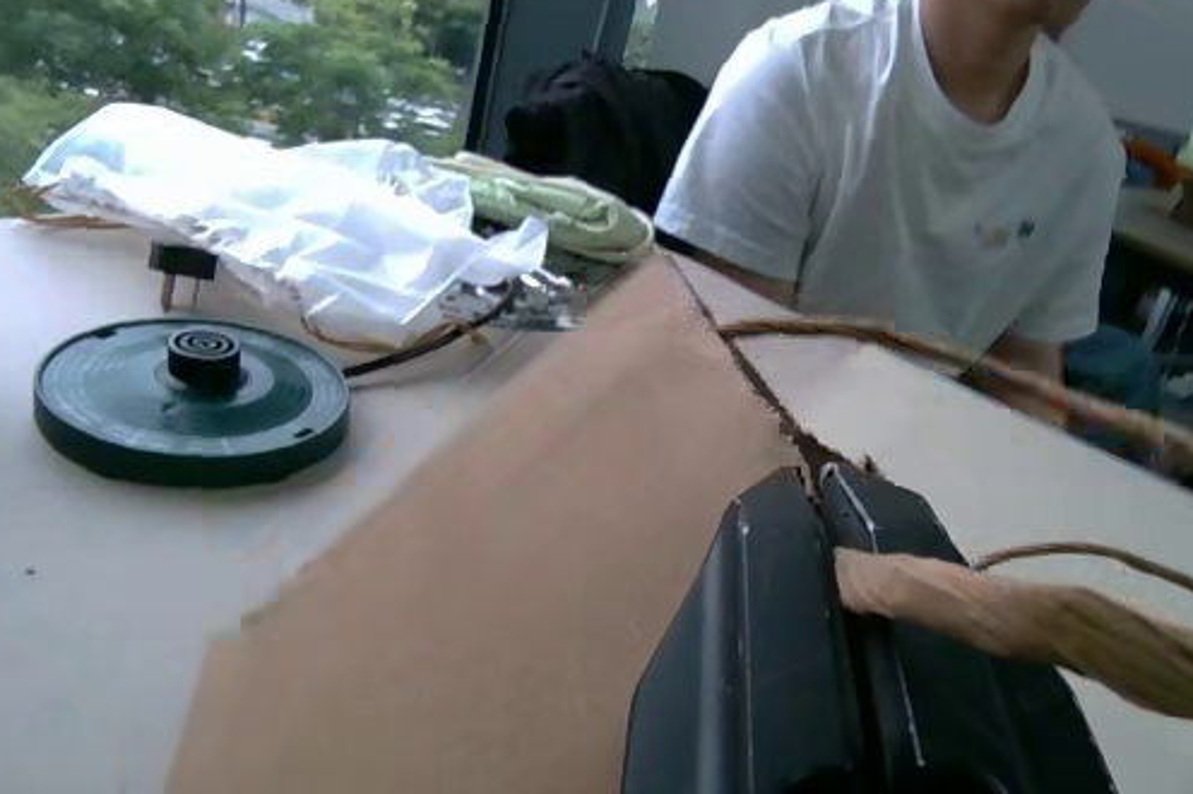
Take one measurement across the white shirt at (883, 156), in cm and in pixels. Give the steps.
True span ~ 42.1 cm
Endpoints: (716, 82), (1106, 254)
Apparent span = sqrt((1106 - 716)**2 + (254 - 82)**2) = 426 px
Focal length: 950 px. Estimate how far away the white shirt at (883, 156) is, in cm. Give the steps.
Distance = focal length * true span / apparent span = 950 * 42.1 / 426 = 93.9 cm
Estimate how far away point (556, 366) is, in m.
0.17
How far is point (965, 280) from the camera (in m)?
0.91
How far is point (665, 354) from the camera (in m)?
0.15
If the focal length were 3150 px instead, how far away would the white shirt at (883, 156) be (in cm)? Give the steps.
Distance = focal length * true span / apparent span = 3150 * 42.1 / 426 = 311.3 cm
